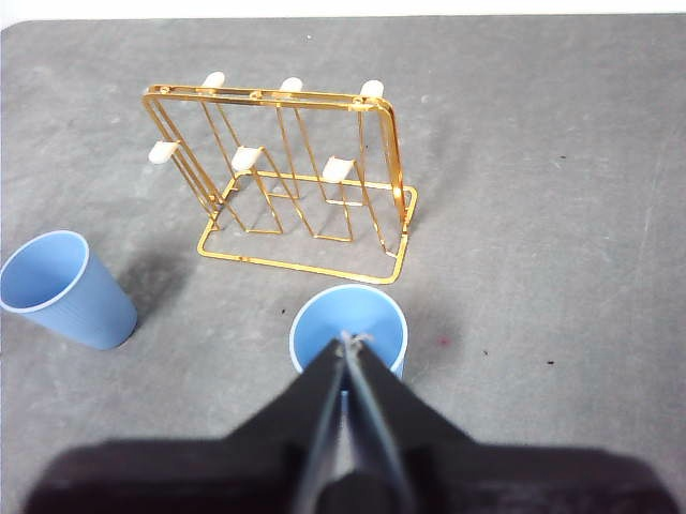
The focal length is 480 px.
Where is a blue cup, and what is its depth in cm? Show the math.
Position in the image: (72, 288)
Edge pixels: (53, 330), (89, 248)
Span in pixels = sqrt((89 - 53)^2 + (330 - 248)^2) = 90 px
Physical span: about 7.9 cm
Distance = focal length * physical span / span in pixels = 480 * 7.9 / 90 = 42.1 cm
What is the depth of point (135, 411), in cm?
44.3
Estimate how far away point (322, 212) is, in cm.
54.3
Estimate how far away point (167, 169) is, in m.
0.623
